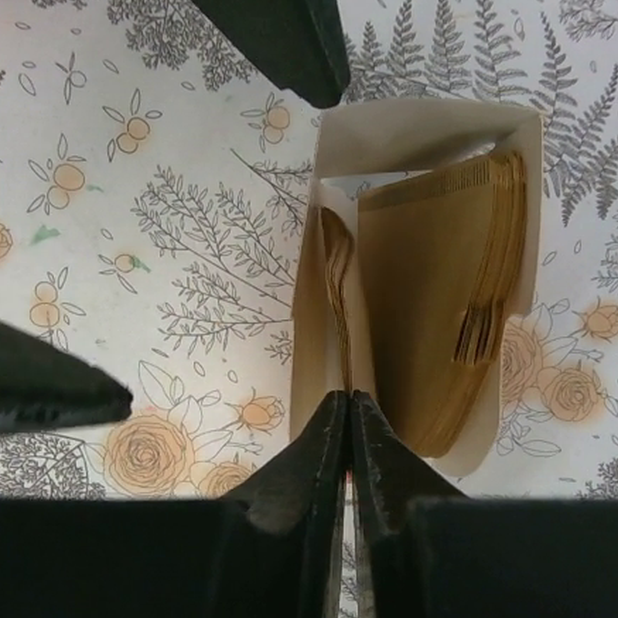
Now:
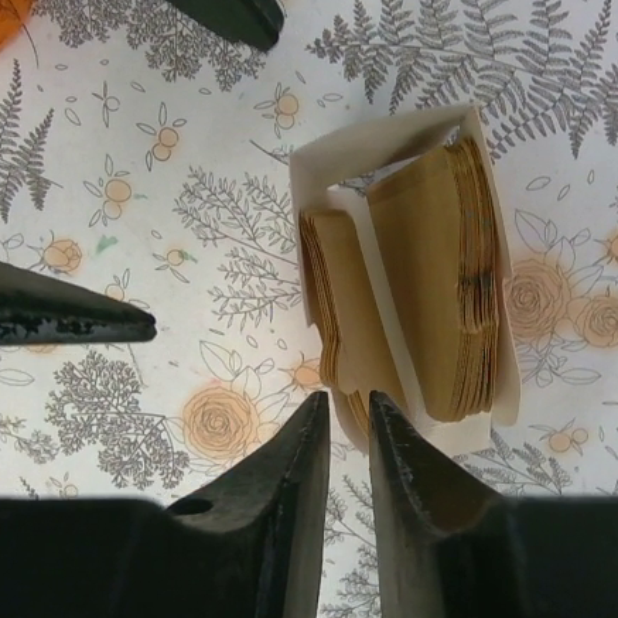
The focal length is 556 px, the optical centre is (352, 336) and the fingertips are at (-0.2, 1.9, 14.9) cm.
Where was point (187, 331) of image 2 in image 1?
[126, 348]
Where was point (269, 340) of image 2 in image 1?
[219, 369]
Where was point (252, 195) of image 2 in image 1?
[224, 209]
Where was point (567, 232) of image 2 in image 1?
[547, 299]
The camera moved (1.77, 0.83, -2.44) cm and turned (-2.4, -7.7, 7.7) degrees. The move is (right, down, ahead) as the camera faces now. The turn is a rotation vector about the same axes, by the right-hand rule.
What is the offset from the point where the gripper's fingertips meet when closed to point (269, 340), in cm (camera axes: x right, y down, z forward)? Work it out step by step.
Same point in image 1: (219, 369)
Lens distortion: small
Corrected for the turn = (219, 369) rotated by (2.4, 7.7, -7.7) degrees = (300, 357)
Disparity in x = 300 - 269 = 31 px
Pixels from centre = 300 - 352 = -52 px
Depth = (focal length * move right - pixels from centre * move ahead) / disparity = (556 * 1.77 - (-52) * (-2.44)) / 31 = (984.12 - 126.88) / 31 = 857.24 / 31 = 27.7 cm
Right of the camera = (x - centre x) * depth / focal length = (269 - 352) * 27.7 / 556 = -4.1 cm
Down from the camera = (y - centre y) * depth / focal length = (340 - 336) * 27.7 / 556 = 0.2 cm
Offset = (right, down, depth) - fingertips = (-4.1, 0.2, 27.7) - (-0.2, 1.9, 14.9) = (-3.9, -1.7, 12.8) cm
Would closing now pinch that exact spot? no
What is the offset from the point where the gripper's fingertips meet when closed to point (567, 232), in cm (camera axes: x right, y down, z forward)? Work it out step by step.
Same point in image 1: (547, 299)
Lens distortion: small
Corrected for the turn = (547, 299) rotated by (2.4, 7.7, -7.7) degrees = (628, 240)
Disparity in x = 628 - 567 = 61 px
Pixels from centre = 628 - 352 = 276 px
Depth = (focal length * move right - pixels from centre * move ahead) / disparity = (556 * 1.77 - 276 * (-2.44)) / 61 = (984.12 - (-673.44)) / 61 = 1657.56 / 61 = 27.2 cm
Right of the camera = (x - centre x) * depth / focal length = (567 - 352) * 27.2 / 556 = 10.5 cm
Down from the camera = (y - centre y) * depth / focal length = (232 - 336) * 27.2 / 556 = -5.1 cm
Offset = (right, down, depth) - fingertips = (10.5, -5.1, 27.2) - (-0.2, 1.9, 14.9) = (10.7, -7.0, 12.3) cm
Would closing now pinch that exact spot? no
